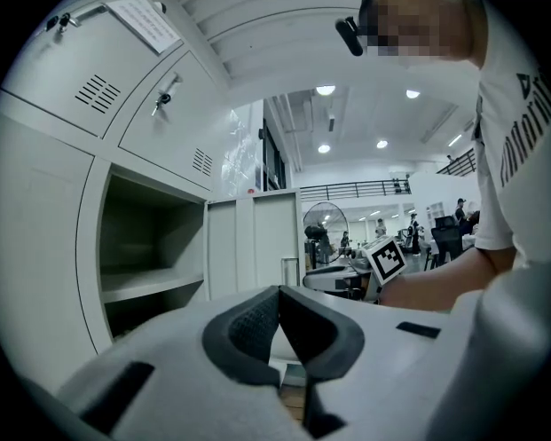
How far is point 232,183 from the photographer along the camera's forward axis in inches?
23.58

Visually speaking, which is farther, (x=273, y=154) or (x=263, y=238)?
(x=273, y=154)

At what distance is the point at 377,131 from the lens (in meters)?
3.771

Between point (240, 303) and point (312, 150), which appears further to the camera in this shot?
point (312, 150)

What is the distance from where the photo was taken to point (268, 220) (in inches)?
12.24

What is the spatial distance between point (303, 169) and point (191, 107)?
640.4 cm

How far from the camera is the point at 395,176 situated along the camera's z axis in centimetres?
485.1

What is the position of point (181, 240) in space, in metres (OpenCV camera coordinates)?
(-0.331, 0.068, 0.415)

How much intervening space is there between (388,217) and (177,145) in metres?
7.397

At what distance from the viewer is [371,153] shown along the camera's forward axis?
16.394 feet

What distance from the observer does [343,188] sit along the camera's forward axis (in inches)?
220.25

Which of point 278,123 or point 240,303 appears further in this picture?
point 278,123

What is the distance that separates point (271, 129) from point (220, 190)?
4337mm

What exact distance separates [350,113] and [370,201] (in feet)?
12.243

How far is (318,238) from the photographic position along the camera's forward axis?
1467mm

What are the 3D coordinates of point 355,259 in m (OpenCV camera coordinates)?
(0.164, 0.080, 0.245)

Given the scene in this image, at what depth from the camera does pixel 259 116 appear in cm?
214.7

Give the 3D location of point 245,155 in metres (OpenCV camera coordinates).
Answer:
(-0.181, -0.388, 0.748)

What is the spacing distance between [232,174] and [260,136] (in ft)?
6.182

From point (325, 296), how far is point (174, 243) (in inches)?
20.93

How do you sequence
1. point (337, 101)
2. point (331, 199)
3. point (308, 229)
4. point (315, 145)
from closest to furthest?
point (308, 229), point (337, 101), point (315, 145), point (331, 199)

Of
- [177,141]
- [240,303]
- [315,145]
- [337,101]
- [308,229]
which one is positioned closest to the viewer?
[240,303]

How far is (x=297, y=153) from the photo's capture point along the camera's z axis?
5.169 meters
